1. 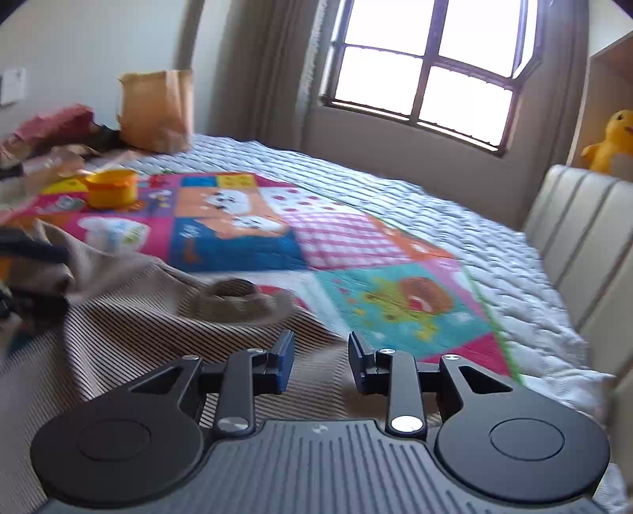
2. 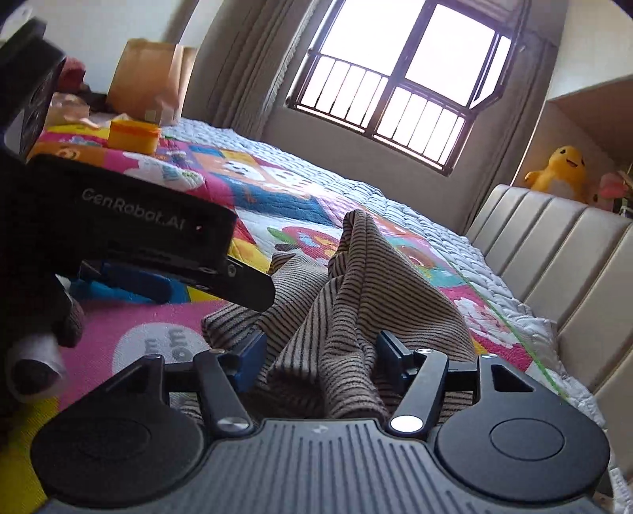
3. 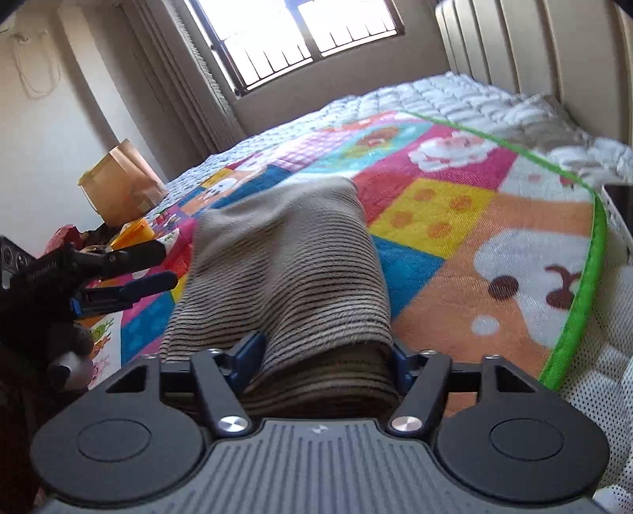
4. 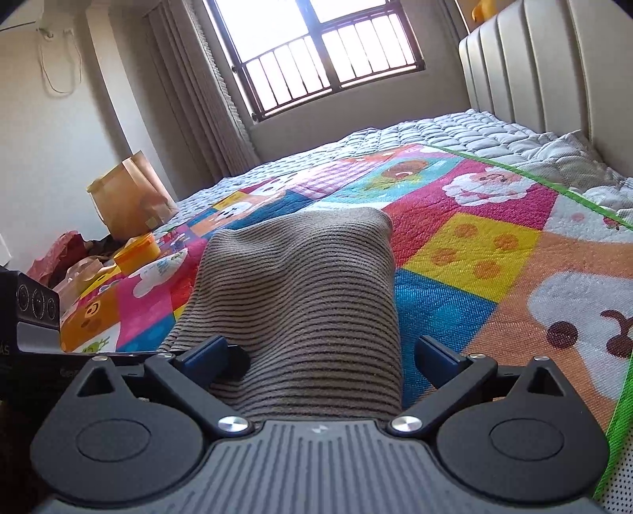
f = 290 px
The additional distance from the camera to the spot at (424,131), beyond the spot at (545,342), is 25.8in.
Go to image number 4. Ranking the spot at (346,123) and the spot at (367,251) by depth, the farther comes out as the spot at (346,123).
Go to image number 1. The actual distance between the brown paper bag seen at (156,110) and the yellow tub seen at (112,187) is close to 24.0in.
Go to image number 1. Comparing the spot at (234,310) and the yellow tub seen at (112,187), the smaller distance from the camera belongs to the spot at (234,310).
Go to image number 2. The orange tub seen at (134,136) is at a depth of 18.0in.
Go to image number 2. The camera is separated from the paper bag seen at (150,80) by 31.4in.
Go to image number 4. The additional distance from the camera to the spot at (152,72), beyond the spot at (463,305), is 62.8in.
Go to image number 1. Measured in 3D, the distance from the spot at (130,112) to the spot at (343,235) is 39.5in.
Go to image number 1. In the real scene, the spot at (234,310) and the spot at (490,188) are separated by 75.4in, point to point.
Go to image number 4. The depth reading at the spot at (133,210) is 41.4in.
